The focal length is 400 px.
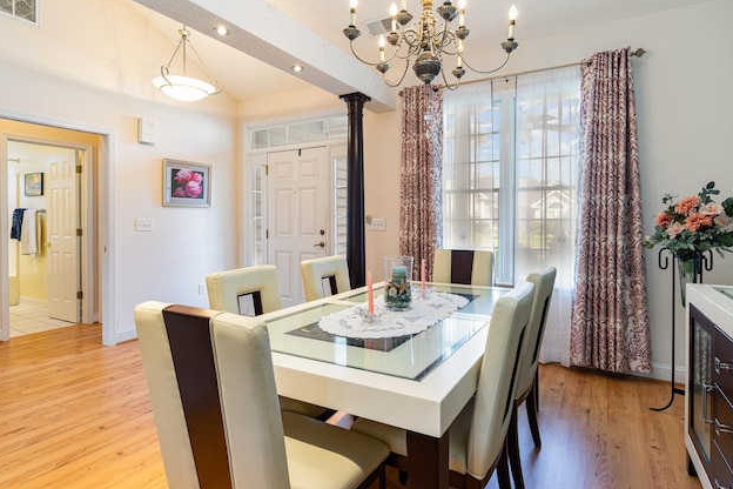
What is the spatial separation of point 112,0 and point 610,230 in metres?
4.84

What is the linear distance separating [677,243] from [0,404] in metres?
4.31

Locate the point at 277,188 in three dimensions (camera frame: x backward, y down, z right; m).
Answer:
(-4.90, -0.69, -1.10)

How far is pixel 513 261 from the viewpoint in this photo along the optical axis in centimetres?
342

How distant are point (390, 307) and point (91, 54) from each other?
3.78 m

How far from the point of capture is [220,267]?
16.4 ft

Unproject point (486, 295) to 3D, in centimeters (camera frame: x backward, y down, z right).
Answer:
(-232, 30, 71)

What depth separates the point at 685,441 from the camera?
1.96 metres

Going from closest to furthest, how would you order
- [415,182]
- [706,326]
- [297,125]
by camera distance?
[706,326], [415,182], [297,125]

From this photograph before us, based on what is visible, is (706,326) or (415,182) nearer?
(706,326)

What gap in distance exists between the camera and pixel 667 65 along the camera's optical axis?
9.44 ft

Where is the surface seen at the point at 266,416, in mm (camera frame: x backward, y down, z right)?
(-888, 385, -224)

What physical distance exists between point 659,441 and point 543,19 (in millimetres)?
2987

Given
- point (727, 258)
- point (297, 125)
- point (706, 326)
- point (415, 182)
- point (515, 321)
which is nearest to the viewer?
point (515, 321)

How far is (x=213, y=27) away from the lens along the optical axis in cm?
232

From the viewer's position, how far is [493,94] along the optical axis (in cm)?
346

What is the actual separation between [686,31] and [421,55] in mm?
2362

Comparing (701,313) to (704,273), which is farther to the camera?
(704,273)

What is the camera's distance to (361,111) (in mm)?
3616

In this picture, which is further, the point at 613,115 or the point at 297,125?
the point at 297,125

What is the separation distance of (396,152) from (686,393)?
2.93 meters

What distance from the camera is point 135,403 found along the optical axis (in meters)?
2.61

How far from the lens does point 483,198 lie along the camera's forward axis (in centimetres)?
354
